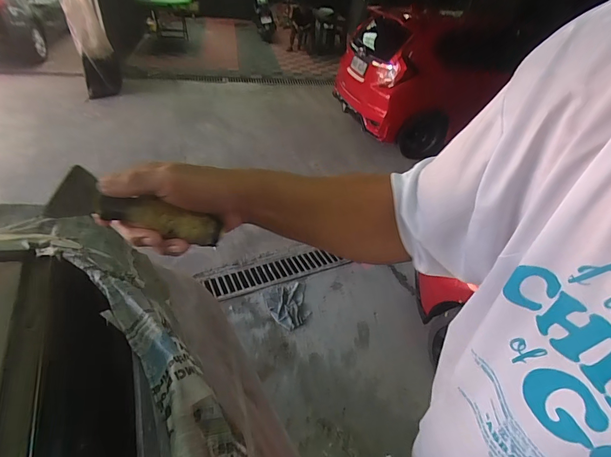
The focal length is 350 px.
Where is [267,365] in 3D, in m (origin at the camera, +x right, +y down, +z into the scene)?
(-0.222, 0.809, 2.053)

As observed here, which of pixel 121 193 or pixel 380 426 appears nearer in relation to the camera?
pixel 121 193

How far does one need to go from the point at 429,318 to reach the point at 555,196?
6.816 feet

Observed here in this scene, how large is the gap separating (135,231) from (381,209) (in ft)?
0.783

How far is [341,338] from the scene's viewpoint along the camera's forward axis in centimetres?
221.0

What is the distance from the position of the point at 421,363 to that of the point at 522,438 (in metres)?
2.006

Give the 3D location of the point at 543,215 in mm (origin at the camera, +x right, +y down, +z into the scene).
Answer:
(149, -8, 218)

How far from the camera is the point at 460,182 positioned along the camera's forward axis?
0.290 metres

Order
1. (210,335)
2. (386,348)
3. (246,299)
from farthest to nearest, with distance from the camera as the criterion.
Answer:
(246,299) > (386,348) > (210,335)

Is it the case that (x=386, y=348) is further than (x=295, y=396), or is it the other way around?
(x=386, y=348)

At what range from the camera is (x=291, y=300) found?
239.4cm

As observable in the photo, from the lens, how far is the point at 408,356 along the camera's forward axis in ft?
6.869

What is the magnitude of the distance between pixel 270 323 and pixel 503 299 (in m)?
2.160

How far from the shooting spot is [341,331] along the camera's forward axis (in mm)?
2247

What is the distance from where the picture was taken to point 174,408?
386 mm

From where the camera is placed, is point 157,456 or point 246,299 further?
point 246,299

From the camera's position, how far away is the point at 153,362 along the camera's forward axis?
44.0cm

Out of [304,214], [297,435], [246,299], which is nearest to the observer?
[304,214]

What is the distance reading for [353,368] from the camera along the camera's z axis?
80.66 inches

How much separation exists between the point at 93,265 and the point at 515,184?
0.543 meters

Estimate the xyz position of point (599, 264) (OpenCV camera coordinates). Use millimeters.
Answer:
(161, 20, 190)

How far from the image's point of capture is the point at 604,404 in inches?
7.21

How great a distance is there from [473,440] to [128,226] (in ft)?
1.147
